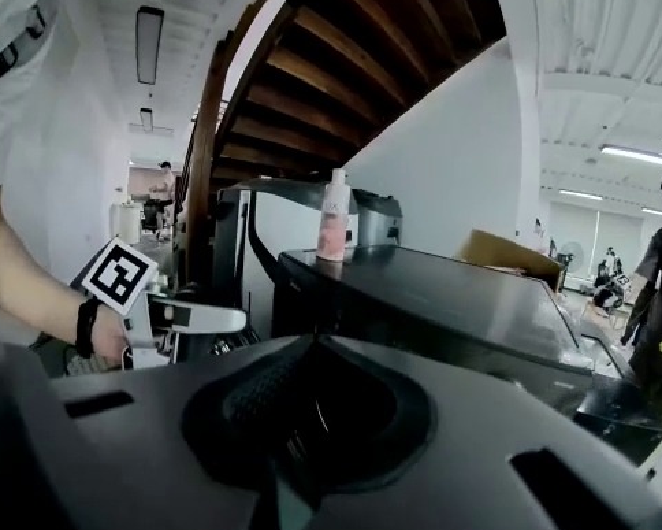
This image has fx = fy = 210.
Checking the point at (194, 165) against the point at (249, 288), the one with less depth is the point at (249, 288).
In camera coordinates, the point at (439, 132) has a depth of 1287 mm.
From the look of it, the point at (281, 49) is 753 mm from the camera.
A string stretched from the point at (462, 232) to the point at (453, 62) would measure 1291 mm.
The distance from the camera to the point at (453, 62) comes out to 952 mm.
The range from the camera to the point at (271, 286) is 751 mm.
